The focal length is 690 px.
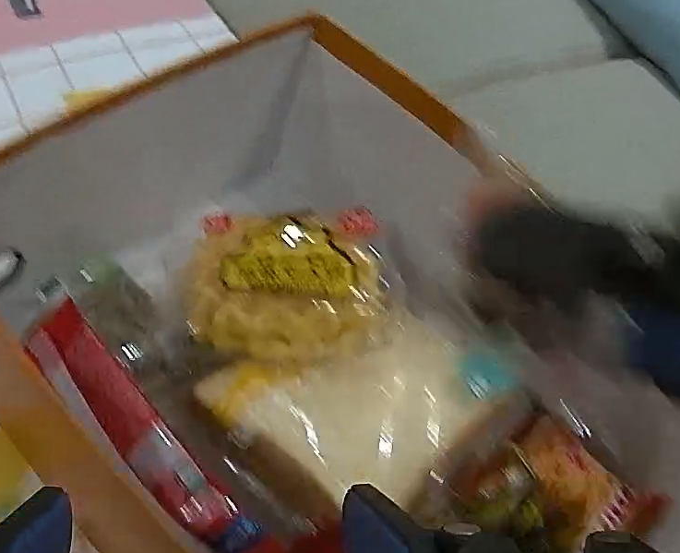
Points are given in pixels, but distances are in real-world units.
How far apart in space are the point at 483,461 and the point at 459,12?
430mm

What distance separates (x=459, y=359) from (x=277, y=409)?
0.091m

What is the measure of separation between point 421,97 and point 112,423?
0.190 metres

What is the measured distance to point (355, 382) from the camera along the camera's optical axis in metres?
0.289

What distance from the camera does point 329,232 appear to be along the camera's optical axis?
31.2 cm

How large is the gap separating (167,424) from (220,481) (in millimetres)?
30

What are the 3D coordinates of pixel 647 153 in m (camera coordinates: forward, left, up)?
(0.525, -0.256, 0.103)

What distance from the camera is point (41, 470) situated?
0.249m

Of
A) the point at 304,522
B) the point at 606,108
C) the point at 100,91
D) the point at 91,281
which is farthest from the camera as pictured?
the point at 606,108

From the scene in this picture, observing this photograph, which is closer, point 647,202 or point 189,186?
point 189,186

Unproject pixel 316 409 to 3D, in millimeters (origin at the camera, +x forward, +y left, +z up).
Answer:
(275, 9, -53)

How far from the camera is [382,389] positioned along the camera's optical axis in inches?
11.42

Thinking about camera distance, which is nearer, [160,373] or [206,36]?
[160,373]

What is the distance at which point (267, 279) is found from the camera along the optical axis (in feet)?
0.949

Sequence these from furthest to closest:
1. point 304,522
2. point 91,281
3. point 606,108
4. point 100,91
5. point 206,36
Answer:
point 606,108, point 206,36, point 100,91, point 91,281, point 304,522

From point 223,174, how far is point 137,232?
0.171ft

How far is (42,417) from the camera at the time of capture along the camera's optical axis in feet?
0.636

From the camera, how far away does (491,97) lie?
0.517 meters

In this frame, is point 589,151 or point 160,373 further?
point 589,151

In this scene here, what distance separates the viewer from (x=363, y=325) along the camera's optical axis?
0.975 feet

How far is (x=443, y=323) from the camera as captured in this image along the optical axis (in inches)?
12.95

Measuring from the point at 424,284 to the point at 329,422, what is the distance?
0.334 ft

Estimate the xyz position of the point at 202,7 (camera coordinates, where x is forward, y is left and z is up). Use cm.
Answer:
(47.9, 9.5, 20.1)
